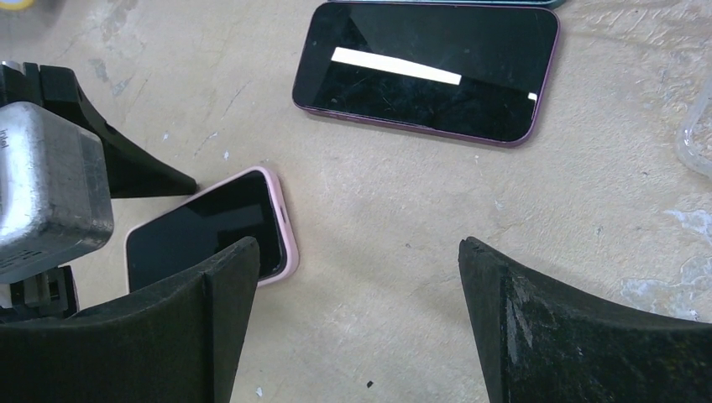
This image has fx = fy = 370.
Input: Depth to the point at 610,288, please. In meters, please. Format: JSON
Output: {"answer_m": 0.163}
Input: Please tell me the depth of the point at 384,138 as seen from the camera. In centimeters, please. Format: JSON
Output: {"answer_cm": 21.6}
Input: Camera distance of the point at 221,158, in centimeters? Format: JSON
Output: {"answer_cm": 26.9}
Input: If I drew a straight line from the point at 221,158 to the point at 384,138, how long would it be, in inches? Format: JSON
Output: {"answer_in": 5.1}
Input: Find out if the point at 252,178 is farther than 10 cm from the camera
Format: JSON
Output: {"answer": true}
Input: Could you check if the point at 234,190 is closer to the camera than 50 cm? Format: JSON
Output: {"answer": true}
